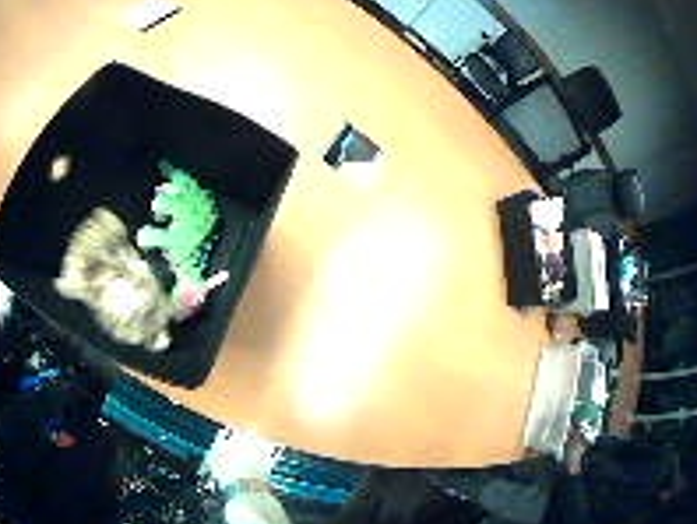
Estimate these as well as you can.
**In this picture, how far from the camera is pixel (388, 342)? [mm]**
620 mm.

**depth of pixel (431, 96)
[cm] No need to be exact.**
84 cm.

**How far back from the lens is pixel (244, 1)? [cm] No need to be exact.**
55 cm.

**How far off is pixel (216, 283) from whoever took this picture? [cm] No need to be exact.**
46 cm.

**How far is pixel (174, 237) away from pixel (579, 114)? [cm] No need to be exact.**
139 cm.

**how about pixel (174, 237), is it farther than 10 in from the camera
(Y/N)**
Y.

